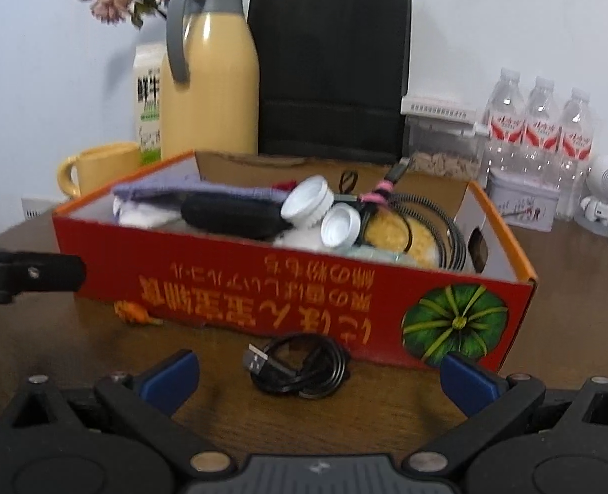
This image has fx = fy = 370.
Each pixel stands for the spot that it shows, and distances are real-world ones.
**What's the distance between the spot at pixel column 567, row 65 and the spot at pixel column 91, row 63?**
About 1035 millimeters apart.

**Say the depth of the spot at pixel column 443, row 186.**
It's about 373 millimeters away.

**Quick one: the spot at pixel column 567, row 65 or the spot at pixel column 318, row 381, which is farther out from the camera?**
The spot at pixel column 567, row 65 is further away.

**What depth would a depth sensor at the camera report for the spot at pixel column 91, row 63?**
It's roughly 748 millimeters from the lens.

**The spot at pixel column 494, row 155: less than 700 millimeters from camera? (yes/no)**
yes

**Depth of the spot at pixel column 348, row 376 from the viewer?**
That's 198 millimeters.

